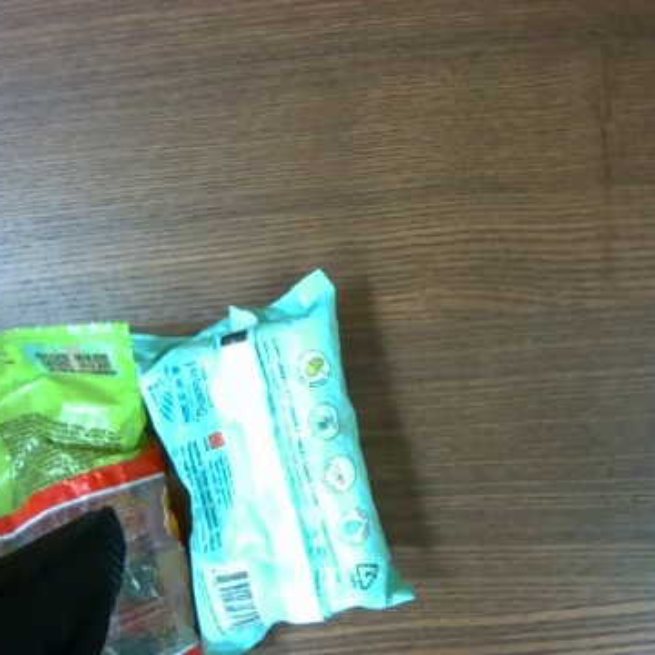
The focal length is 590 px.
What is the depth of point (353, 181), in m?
0.236
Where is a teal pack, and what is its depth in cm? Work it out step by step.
Position in the image: (242, 384)
Edges: (229, 312), (308, 621)
Apparent size = sqrt((308 - 229)**2 + (621 - 312)**2) = 319 px
True size ~ 11.3 cm
Depth = focal length * true size / apparent size = 590 * 11.3 / 319 = 20.9 cm
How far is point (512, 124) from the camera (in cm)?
23.5
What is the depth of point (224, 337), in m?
0.211
